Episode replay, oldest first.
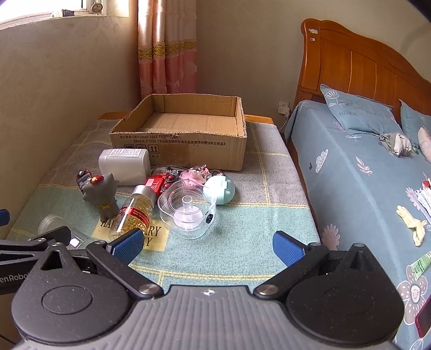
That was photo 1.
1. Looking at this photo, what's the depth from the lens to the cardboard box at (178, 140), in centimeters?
about 34.1 cm
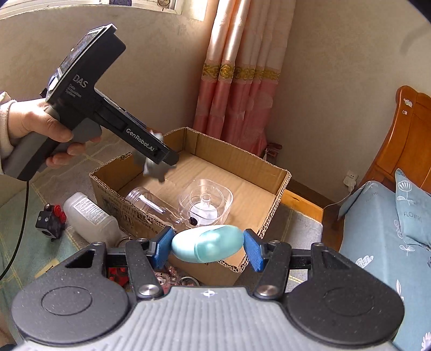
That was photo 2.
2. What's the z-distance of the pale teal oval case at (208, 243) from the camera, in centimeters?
about 11.6 cm
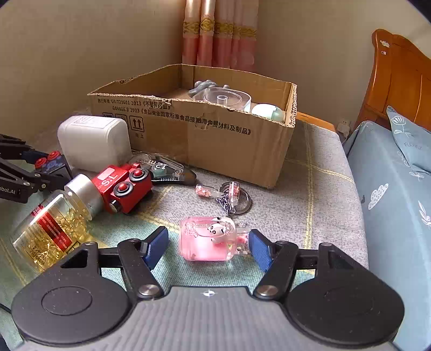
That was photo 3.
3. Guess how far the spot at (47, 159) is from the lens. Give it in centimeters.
about 19.0 cm
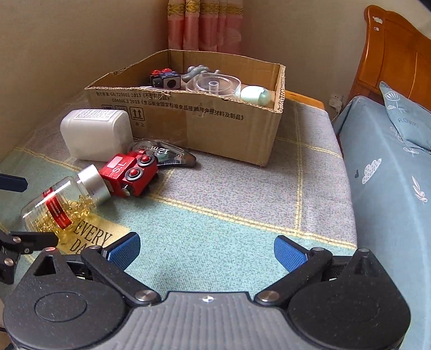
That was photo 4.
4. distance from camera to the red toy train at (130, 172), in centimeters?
about 19.0 cm
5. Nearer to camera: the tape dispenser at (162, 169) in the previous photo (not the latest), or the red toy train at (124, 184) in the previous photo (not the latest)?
the red toy train
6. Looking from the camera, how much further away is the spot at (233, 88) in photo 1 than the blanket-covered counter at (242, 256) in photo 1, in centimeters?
about 112.2 cm
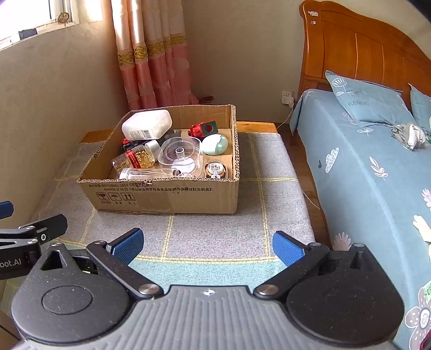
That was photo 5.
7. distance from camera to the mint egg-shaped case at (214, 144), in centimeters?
about 38.4 cm
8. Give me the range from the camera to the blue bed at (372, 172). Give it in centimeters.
about 51.7 cm
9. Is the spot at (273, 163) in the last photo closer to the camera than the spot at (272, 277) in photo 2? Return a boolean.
false
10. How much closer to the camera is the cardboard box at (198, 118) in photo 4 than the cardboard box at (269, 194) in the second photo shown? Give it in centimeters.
18.8 cm
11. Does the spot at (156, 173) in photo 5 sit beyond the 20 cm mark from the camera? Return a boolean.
true
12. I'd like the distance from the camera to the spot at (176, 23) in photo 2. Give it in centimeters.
about 45.6 cm
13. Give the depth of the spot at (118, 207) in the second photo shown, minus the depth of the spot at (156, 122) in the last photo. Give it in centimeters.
-9.6 cm
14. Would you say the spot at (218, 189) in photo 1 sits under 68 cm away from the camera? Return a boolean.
true
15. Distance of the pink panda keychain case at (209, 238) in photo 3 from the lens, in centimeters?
about 12.7 cm
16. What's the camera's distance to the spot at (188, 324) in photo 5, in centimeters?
about 4.2 cm
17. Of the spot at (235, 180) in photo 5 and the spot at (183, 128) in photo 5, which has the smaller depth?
the spot at (235, 180) in photo 5
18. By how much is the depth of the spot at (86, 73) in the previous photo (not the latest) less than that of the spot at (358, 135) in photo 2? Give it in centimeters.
56.9 cm
